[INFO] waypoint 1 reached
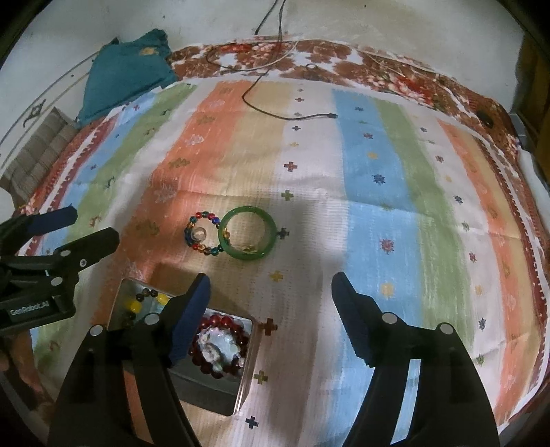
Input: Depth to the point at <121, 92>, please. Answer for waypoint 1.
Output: About 18.8 in
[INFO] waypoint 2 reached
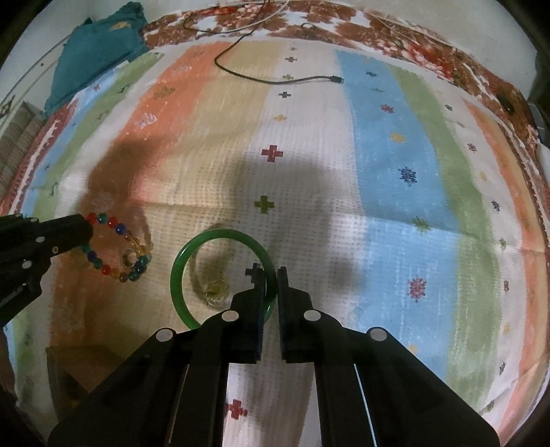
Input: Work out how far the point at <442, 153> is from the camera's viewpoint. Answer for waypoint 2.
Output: About 8.1 in
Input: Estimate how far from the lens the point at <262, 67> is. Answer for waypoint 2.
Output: About 10.5 in
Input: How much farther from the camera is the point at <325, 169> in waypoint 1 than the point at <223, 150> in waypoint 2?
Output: 4.5 in
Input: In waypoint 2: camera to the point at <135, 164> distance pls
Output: About 7.8 in
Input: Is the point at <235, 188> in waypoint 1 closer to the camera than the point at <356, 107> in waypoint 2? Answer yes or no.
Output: No
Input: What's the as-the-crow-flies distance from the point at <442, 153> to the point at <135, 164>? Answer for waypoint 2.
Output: About 15.3 in
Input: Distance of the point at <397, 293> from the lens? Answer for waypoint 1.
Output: About 8.6 in
